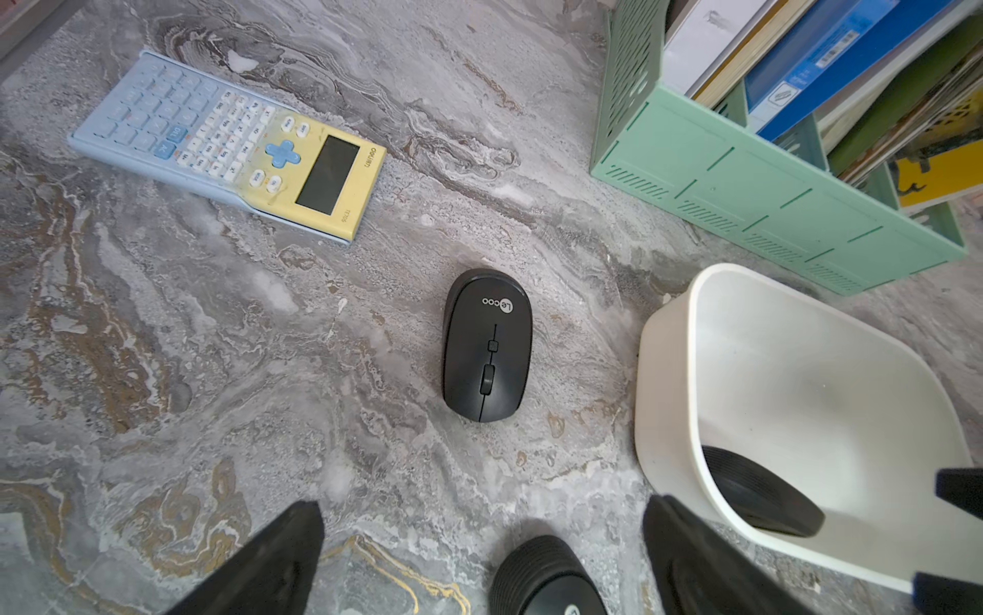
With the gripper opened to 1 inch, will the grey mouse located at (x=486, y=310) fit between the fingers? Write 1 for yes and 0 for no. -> 0
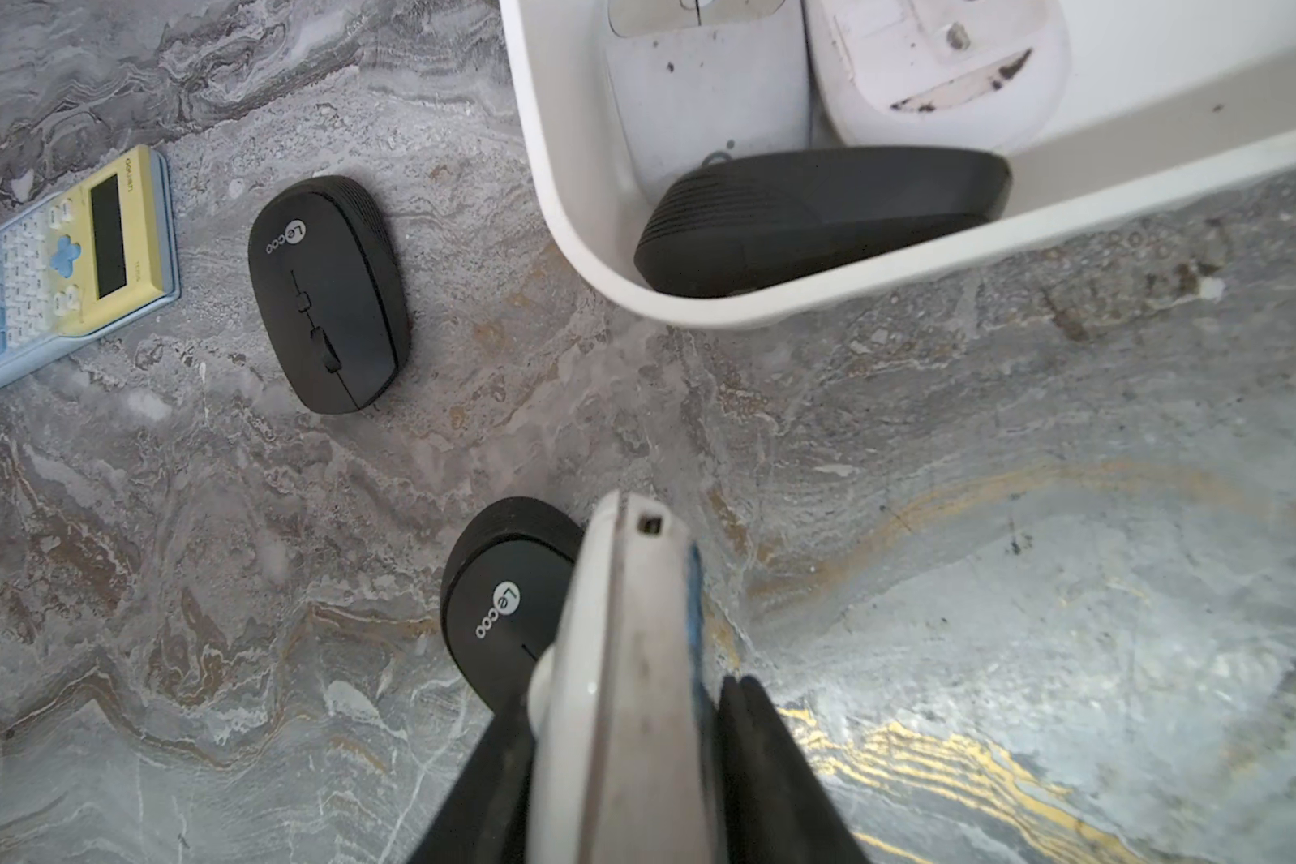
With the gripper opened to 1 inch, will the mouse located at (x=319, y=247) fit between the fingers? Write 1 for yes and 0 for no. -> 0
